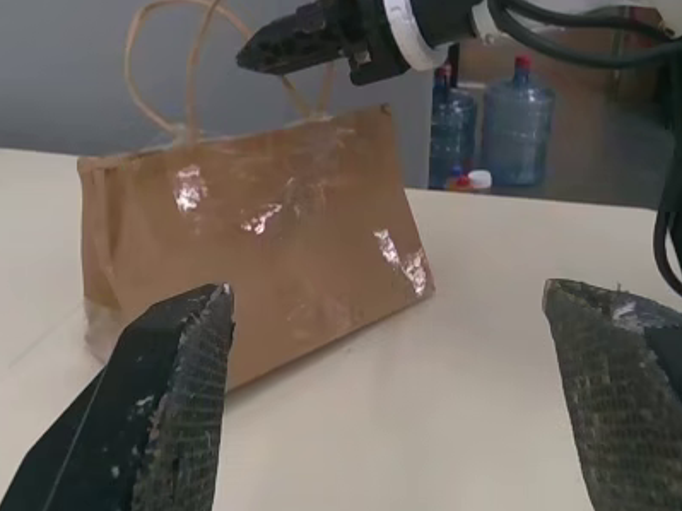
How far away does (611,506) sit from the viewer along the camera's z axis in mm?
79

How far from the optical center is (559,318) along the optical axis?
9.5 centimetres

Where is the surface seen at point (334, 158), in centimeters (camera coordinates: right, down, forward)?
(-0.3, -5.5, 38.6)

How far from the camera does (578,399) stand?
89 millimetres

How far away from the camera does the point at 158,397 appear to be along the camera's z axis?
0.067 metres

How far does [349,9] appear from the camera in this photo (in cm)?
31.4

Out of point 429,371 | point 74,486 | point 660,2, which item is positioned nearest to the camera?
point 74,486

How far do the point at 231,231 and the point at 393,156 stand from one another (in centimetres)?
12.1

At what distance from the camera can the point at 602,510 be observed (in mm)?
82

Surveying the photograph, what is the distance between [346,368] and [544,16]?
0.203 metres

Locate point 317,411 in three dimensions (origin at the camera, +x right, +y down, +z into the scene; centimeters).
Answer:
(-1.2, 7.8, 34.4)

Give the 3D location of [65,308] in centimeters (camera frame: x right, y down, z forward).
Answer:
(-17.6, 3.4, 43.6)

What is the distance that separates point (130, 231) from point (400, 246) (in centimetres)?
16.7

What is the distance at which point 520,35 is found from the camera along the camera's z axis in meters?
0.293

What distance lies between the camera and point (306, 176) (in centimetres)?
37.4

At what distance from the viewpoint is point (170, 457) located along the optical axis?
67 mm

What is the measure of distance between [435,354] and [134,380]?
0.324m

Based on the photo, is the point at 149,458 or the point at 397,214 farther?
the point at 397,214

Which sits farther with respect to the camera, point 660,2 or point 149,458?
point 660,2

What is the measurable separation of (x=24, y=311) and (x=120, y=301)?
153mm

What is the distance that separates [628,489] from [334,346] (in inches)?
12.59

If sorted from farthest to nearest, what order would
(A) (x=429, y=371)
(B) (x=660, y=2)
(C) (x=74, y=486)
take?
(A) (x=429, y=371) → (B) (x=660, y=2) → (C) (x=74, y=486)

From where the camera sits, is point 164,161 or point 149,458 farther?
point 164,161
